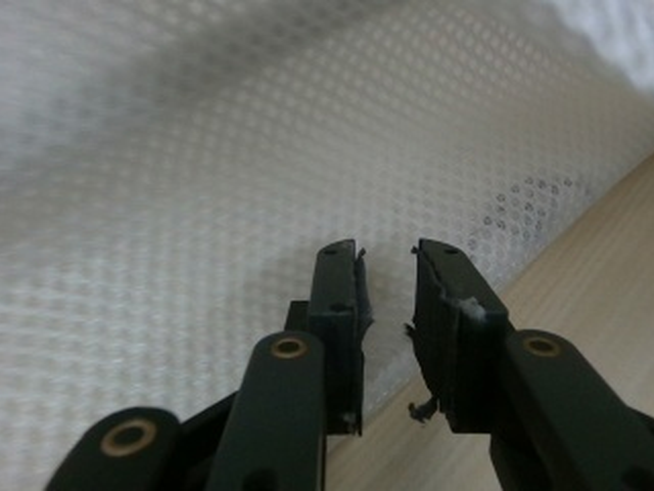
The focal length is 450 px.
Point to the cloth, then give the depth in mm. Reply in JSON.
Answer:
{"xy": [174, 185], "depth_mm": 138}

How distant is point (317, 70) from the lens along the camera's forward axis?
144 mm

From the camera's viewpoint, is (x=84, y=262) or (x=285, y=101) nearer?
(x=84, y=262)

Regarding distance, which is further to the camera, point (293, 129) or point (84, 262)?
point (293, 129)

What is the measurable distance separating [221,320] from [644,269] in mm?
134

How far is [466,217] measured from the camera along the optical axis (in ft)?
0.435

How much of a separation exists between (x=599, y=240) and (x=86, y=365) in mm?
154

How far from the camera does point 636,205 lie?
0.483ft

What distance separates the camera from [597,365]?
0.126 metres

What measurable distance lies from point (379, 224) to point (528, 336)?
2.54 inches

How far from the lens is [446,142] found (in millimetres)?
149

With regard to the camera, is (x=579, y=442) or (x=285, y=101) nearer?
(x=579, y=442)

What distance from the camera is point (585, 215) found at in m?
0.144

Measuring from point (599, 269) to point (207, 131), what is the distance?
5.19 inches

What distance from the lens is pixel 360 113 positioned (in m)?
0.146

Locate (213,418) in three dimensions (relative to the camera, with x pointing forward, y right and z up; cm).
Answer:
(6.3, -1.6, -2.4)

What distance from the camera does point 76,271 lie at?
4.83 inches

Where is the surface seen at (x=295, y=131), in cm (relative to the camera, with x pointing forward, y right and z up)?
(14.3, -1.0, 3.6)
